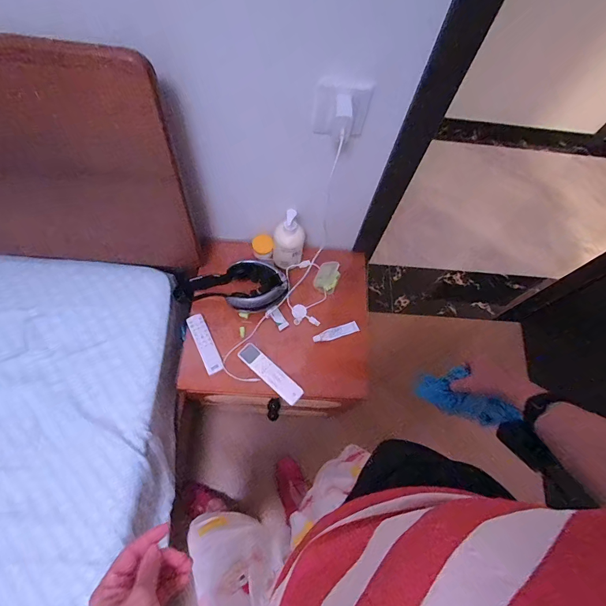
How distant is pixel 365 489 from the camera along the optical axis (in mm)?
428

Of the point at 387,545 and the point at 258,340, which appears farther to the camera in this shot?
the point at 258,340

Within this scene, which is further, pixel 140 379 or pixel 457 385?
pixel 140 379

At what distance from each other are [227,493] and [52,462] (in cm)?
55.2

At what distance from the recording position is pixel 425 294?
4.552 feet

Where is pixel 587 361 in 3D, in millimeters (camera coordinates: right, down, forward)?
(879, 181, 1075)

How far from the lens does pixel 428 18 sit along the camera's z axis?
0.485 metres

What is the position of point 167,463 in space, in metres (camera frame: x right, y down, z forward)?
(-0.320, 0.377, 0.819)

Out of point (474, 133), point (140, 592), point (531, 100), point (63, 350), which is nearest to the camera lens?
point (140, 592)

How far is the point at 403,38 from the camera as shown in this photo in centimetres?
53.1

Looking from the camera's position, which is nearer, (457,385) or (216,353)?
(457,385)

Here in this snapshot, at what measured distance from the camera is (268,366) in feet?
2.608

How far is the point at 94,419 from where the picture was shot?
0.736m

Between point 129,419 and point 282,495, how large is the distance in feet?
2.020

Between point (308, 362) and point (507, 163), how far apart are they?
1163 millimetres

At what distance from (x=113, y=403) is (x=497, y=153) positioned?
1.524m

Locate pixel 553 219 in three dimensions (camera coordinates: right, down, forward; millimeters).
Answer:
(988, -332, 1373)

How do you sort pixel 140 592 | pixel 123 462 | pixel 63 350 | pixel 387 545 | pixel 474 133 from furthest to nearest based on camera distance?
pixel 474 133, pixel 63 350, pixel 123 462, pixel 140 592, pixel 387 545

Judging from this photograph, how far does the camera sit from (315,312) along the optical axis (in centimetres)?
86.2

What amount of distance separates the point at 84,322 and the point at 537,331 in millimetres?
1375

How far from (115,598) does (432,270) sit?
133.2 cm

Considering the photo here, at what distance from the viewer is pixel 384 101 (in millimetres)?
617

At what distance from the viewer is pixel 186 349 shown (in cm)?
80.8
